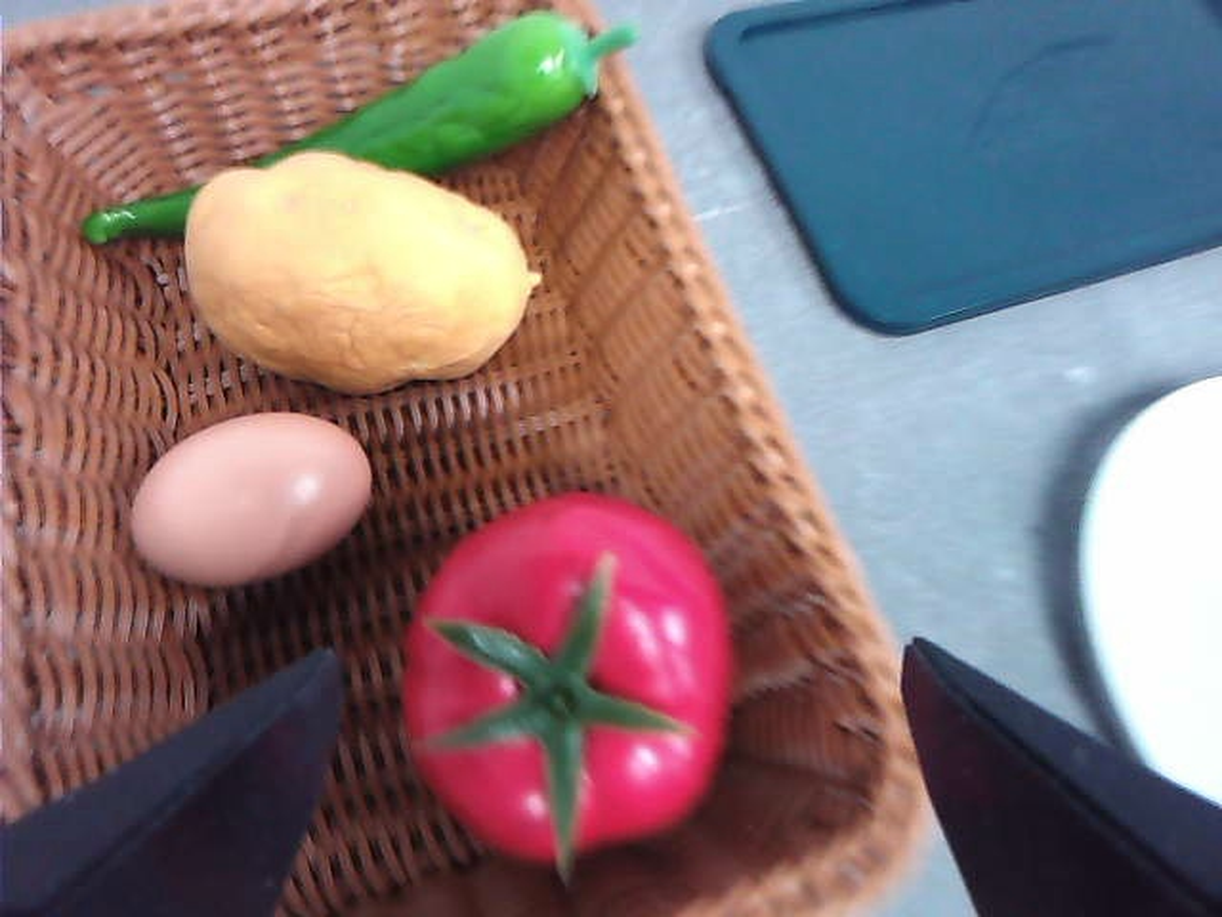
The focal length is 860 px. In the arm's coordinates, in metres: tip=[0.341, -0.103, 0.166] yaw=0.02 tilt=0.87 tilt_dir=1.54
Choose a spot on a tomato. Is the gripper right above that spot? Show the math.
Tomato: at (568, 675)
Where the gripper would land: (611, 755)
Gap right in the picture: about -0.010 m
Gap up in the picture: about 0.014 m
Picture right, in the arm's axes = (cos(yaw), sin(yaw)) = (cos(0.02), sin(0.02)) = (1.000, 0.020)
Picture up, in the arm's axes = (-sin(yaw), cos(yaw)) = (-0.020, 1.000)
Move = gap right * picture right + gap up * picture up = -0.010 * (1.000, 0.020) + 0.014 * (-0.020, 1.000) = (-0.010, 0.014) m
New position = tip + move = (0.341, -0.103) + (-0.010, 0.014) = (0.331, -0.089) m
Length of the move = sqrt((-0.010)^2 + 0.014^2) = 0.017 m
Lined up (within 0.02 m)? 0.017 < 0.02, so yes
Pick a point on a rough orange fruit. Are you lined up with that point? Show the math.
Rough orange fruit: at (358, 272)
Where the gripper would land: (611, 755)
Gap right in the picture: about -0.068 m
Gap up in the picture: about 0.122 m
Picture right, in the arm's axes = (cos(yaw), sin(yaw)) = (cos(0.02), sin(0.02)) = (1.000, 0.020)
Picture up, in the arm's axes = (-sin(yaw), cos(yaw)) = (-0.020, 1.000)
Move = gap right * picture right + gap up * picture up = -0.068 * (1.000, 0.020) + 0.122 * (-0.020, 1.000) = (-0.070, 0.121) m
New position = tip + move = (0.341, -0.103) + (-0.070, 0.121) = (0.271, 0.018) m
Length of the move = sqrt((-0.070)^2 + 0.121^2) = 0.140 m
Lined up (within 0.02 m)? 0.140 >= 0.02, so no
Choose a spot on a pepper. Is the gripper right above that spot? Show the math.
Pepper: at (421, 117)
Where the gripper would land: (611, 755)
Gap right in the picture: about -0.060 m
Gap up in the picture: about 0.194 m
Picture right, in the arm's axes = (cos(yaw), sin(yaw)) = (cos(0.02), sin(0.02)) = (1.000, 0.020)
Picture up, in the arm's axes = (-sin(yaw), cos(yaw)) = (-0.020, 1.000)
Move = gap right * picture right + gap up * picture up = -0.060 * (1.000, 0.020) + 0.194 * (-0.020, 1.000) = (-0.064, 0.193) m
New position = tip + move = (0.341, -0.103) + (-0.064, 0.193) = (0.277, 0.090) m
Length of the move = sqrt((-0.064)^2 + 0.193^2) = 0.203 m
Lined up (within 0.02 m)? 0.203 >= 0.02, so no
